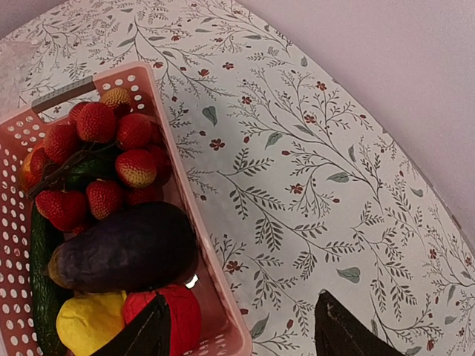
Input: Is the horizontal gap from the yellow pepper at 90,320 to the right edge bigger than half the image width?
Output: yes
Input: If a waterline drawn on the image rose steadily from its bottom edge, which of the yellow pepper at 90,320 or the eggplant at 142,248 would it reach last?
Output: the eggplant
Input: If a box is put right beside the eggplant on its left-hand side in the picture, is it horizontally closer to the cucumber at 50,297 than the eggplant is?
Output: yes
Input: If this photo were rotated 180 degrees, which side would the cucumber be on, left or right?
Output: right
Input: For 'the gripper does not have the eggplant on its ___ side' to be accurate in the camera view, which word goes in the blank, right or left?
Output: right
